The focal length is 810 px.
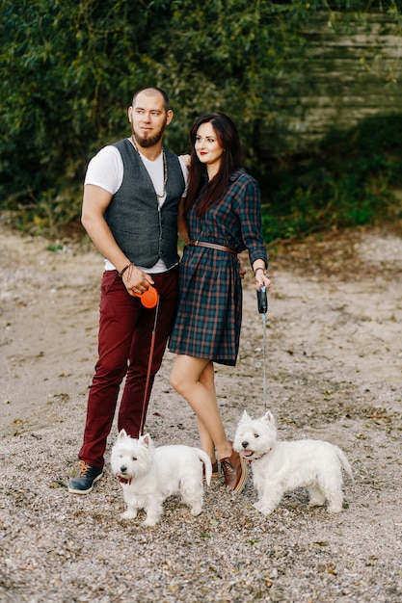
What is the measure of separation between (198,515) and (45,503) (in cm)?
79

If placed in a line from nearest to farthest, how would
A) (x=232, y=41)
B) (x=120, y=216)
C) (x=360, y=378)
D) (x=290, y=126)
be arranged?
(x=120, y=216), (x=360, y=378), (x=232, y=41), (x=290, y=126)

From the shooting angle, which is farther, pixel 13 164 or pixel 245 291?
pixel 13 164

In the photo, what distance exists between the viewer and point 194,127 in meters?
4.33

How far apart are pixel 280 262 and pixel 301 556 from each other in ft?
22.8

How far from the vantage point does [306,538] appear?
13.1 feet

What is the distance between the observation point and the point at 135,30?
10.2 metres

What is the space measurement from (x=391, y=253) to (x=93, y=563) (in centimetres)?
785

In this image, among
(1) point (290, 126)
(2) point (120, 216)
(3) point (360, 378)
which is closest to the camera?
(2) point (120, 216)

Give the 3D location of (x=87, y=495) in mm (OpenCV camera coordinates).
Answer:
(-602, 1028, 4305)

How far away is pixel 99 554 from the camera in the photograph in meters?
3.77

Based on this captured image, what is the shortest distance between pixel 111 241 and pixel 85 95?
7.04 meters

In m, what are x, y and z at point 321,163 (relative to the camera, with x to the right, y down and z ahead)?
(1.88, -2.15, 12.66)

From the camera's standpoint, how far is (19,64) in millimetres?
10203

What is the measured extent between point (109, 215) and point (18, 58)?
6.72m

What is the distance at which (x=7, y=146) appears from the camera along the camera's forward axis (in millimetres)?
11773

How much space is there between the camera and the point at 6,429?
5.75 meters

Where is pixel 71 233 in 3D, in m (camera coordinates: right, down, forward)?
(-1.85, -0.97, 11.63)

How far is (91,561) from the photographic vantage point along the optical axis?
3.71 meters

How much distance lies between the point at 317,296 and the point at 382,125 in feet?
14.5

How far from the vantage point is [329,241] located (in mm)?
11195

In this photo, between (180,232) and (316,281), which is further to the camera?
(316,281)

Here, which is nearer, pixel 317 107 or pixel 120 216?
pixel 120 216
